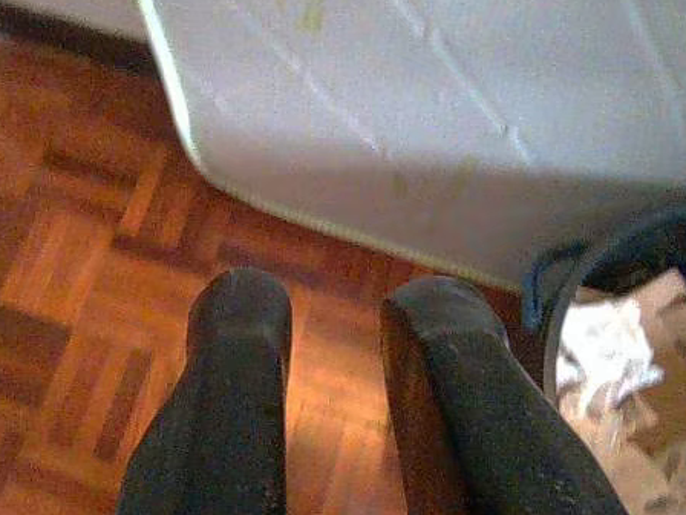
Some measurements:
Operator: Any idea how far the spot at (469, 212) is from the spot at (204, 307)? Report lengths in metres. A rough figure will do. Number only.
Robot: 0.51
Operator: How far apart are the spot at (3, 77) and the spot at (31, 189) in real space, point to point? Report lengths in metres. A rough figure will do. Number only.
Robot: 0.17
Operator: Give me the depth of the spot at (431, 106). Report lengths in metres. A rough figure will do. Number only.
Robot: 0.45
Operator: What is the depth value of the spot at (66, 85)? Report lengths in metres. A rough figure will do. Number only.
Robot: 0.78
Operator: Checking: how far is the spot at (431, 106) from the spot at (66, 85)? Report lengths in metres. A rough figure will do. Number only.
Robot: 0.55
